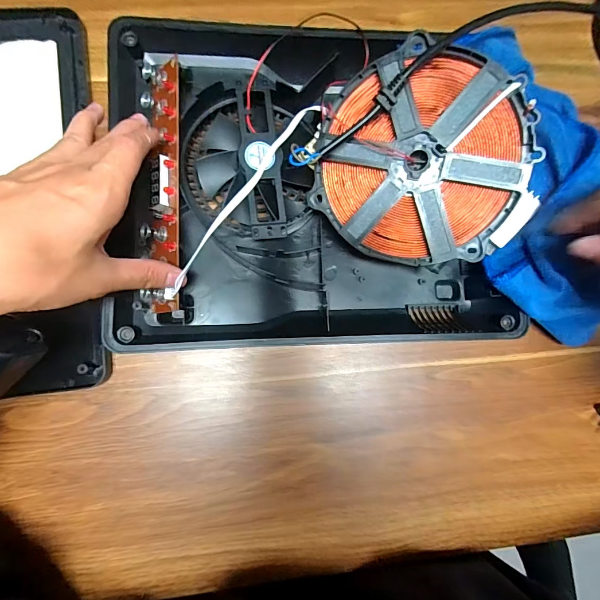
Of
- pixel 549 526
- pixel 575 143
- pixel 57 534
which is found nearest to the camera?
pixel 575 143

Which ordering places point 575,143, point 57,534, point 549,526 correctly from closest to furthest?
point 575,143
point 57,534
point 549,526

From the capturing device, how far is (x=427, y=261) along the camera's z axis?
0.296 meters

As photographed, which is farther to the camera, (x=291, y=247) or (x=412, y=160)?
(x=291, y=247)

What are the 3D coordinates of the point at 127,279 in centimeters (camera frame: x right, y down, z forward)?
(-11.3, -1.4, 23.4)

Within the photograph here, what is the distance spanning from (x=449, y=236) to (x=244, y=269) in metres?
0.171

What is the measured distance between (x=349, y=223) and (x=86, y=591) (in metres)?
0.381

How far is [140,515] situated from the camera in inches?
12.12

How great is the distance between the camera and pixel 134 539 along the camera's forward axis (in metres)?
0.306

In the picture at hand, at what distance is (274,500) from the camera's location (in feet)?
1.047

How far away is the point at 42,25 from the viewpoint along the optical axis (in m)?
0.334

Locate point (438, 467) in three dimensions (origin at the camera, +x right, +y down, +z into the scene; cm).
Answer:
(13.0, 15.7, 33.4)

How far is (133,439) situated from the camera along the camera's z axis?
313 millimetres

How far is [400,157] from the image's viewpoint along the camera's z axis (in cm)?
28.5

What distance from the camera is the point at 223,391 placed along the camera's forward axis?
0.322m

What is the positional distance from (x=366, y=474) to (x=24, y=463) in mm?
296

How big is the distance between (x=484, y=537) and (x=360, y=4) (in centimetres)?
55.2

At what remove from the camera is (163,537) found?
1.009 feet

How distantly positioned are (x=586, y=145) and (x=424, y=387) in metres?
0.233

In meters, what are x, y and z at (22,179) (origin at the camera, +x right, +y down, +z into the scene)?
(-0.151, -0.065, 0.194)

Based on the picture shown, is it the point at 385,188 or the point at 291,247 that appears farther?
the point at 291,247

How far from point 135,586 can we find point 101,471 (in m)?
0.100

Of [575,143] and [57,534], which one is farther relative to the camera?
[57,534]
